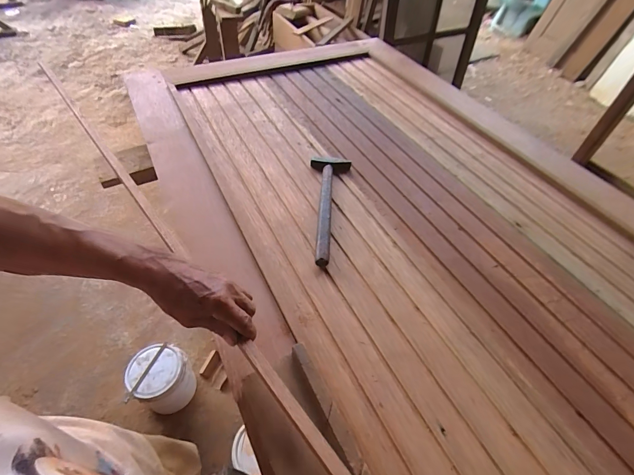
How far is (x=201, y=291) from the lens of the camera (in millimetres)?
397

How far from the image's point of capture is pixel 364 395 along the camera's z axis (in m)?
0.446

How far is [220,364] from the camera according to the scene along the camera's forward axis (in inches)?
50.03

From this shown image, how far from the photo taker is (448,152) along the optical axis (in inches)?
31.44

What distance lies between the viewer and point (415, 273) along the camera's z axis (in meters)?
0.578

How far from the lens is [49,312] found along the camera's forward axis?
1394mm

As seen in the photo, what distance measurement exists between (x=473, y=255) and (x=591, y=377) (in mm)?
239

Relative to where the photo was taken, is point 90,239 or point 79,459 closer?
point 79,459

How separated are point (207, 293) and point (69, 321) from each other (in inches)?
53.39

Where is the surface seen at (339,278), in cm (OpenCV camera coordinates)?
(3.9, 7.0, 56.5)

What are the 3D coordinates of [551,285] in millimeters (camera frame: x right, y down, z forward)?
(407, 84, 575)

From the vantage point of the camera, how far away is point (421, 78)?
1.078 metres

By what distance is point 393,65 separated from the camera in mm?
1109

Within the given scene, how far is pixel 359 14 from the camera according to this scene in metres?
1.601

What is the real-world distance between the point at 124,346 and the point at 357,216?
1172 mm

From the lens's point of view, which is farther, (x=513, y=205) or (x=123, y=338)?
(x=123, y=338)

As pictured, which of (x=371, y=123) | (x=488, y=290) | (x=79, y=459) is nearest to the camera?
(x=79, y=459)

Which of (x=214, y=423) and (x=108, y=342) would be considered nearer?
(x=214, y=423)

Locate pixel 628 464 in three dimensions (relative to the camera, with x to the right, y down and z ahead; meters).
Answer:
(0.386, 0.281, 0.411)

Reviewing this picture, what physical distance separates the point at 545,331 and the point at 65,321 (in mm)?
1649

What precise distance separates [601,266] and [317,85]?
83.1 cm

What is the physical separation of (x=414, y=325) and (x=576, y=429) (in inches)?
9.26

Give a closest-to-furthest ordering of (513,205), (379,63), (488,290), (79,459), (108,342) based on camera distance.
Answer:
(79,459) → (488,290) → (513,205) → (379,63) → (108,342)
